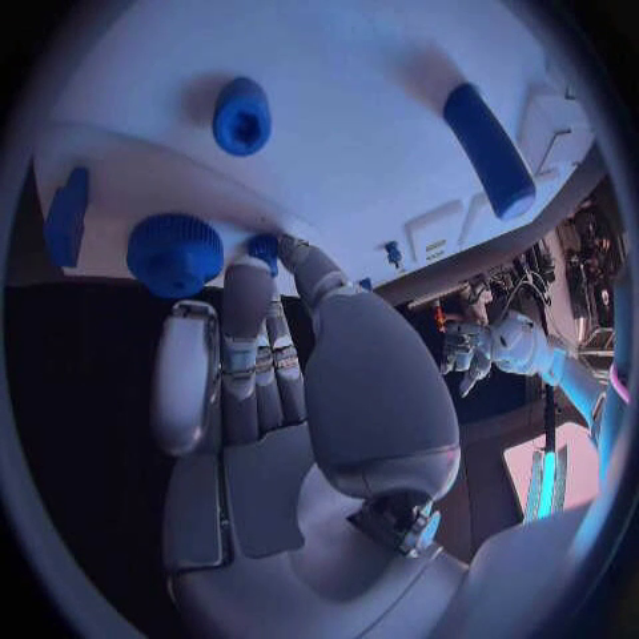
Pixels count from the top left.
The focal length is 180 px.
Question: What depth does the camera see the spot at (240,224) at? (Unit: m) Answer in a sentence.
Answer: I'd estimate 0.095m.

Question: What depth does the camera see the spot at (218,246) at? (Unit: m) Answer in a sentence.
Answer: I'd estimate 0.096m.

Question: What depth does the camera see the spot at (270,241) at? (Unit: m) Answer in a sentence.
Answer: I'd estimate 0.108m.

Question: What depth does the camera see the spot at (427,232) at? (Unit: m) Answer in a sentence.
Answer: I'd estimate 0.134m.

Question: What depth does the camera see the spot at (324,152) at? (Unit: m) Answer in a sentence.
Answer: I'd estimate 0.059m.

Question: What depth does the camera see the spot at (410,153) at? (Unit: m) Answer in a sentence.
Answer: I'd estimate 0.064m.

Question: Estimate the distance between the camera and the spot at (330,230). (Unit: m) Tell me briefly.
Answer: Estimated at 0.123m.

